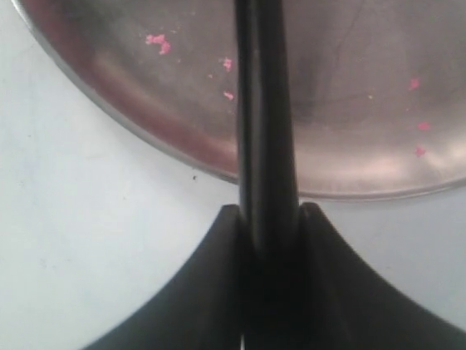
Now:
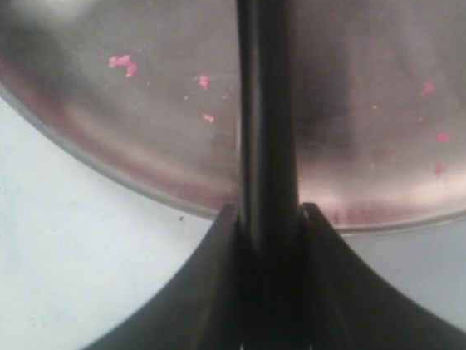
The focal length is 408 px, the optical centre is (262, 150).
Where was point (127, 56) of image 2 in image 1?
[162, 36]
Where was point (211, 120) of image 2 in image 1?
[231, 97]
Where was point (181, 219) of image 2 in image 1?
[194, 178]
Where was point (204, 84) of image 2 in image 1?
[228, 66]
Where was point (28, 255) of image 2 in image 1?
[52, 200]
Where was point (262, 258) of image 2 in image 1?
moved
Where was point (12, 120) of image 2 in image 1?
[52, 80]
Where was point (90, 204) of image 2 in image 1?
[113, 159]
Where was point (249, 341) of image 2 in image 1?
moved
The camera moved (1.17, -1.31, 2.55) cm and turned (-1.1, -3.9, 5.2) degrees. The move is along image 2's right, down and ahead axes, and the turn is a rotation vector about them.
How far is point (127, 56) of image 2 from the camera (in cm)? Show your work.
Same point in image 1: (162, 36)
Lens distortion: small
Without the rotation = (162, 36) rotated by (1.1, 3.9, -5.2) degrees = (180, 38)
Shift in x = 180 - 127 = 53 px
Pixels from centre = 180 - 262 = -82 px
Depth = (focal length * move right - pixels from centre * move ahead) / shift = (408 * 1.17 - (-82) * 2.55) / 53 = (477.36 - (-209.1)) / 53 = 686.46 / 53 = 13.0 cm
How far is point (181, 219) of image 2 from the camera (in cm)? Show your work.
Same point in image 1: (194, 178)
Lens distortion: small
Without the rotation = (194, 178) rotated by (1.1, 3.9, -5.2) degrees = (225, 175)
Shift in x = 225 - 181 = 44 px
Pixels from centre = 225 - 262 = -37 px
Depth = (focal length * move right - pixels from centre * move ahead) / shift = (408 * 1.17 - (-37) * 2.55) / 44 = (477.36 - (-94.35)) / 44 = 571.71 / 44 = 13.0 cm
